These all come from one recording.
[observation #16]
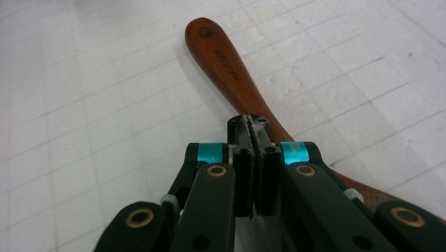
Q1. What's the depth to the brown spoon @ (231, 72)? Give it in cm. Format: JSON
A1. {"estimate_cm": 10.5}

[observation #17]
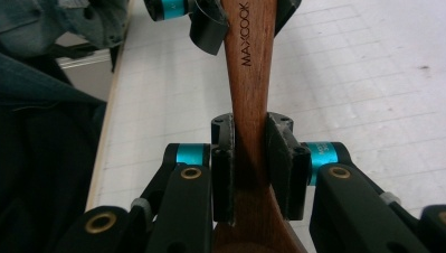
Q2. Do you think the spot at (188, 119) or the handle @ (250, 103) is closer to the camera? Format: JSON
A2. {"estimate": "handle @ (250, 103)"}

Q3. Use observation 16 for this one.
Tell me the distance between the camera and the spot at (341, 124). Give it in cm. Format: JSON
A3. {"estimate_cm": 11.3}

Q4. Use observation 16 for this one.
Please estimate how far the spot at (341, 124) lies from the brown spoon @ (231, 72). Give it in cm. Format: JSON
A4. {"estimate_cm": 6.0}

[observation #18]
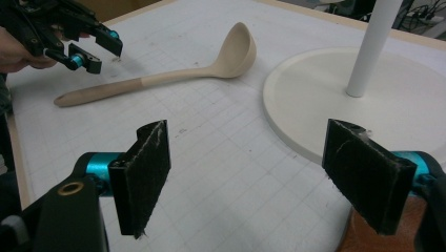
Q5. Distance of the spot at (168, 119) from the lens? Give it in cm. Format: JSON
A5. {"estimate_cm": 28.3}

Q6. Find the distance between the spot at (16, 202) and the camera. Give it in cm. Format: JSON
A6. {"estimate_cm": 28.2}

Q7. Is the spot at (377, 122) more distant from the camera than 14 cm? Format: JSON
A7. {"estimate": true}

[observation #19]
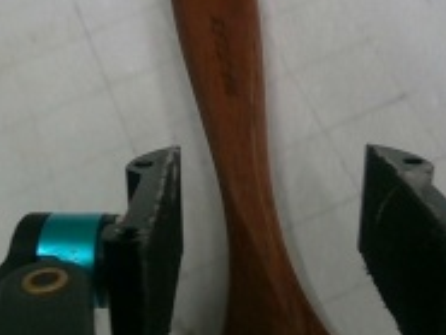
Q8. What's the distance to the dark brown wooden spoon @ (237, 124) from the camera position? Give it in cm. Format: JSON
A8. {"estimate_cm": 12.2}

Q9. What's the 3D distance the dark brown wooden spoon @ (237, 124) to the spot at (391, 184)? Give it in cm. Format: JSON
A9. {"estimate_cm": 4.4}

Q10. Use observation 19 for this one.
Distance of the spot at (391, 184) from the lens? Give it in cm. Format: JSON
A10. {"estimate_cm": 8.8}

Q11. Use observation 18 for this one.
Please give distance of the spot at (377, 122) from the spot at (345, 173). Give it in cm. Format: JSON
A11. {"estimate_cm": 17.5}

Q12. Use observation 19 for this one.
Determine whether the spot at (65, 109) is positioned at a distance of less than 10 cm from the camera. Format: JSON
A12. {"estimate": false}

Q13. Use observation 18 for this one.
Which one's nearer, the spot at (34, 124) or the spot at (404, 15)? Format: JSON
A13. {"estimate": "spot at (34, 124)"}

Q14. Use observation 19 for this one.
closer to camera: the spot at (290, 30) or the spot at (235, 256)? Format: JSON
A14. {"estimate": "spot at (235, 256)"}

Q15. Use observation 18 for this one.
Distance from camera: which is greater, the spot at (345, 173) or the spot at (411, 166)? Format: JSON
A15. {"estimate": "spot at (345, 173)"}

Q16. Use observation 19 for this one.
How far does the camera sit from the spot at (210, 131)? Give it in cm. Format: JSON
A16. {"estimate_cm": 12.3}

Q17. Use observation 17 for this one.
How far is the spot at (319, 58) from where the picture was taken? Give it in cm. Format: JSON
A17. {"estimate_cm": 20.9}

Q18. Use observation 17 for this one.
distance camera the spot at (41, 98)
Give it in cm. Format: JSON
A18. {"estimate_cm": 30.5}

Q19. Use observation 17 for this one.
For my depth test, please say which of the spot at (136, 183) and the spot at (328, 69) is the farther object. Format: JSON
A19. {"estimate": "spot at (328, 69)"}

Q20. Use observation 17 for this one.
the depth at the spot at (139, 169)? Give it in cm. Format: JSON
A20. {"estimate_cm": 17.7}

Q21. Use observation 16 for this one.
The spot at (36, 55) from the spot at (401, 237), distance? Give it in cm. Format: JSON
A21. {"estimate_cm": 22.2}

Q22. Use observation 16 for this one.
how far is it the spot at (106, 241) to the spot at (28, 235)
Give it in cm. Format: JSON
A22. {"estimate_cm": 9.8}

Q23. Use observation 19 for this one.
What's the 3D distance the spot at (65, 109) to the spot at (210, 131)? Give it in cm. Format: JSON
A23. {"estimate_cm": 4.9}

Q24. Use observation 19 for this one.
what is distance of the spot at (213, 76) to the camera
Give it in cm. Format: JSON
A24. {"estimate_cm": 13.0}

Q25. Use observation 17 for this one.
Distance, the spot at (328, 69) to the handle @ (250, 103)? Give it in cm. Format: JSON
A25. {"estimate_cm": 14.0}

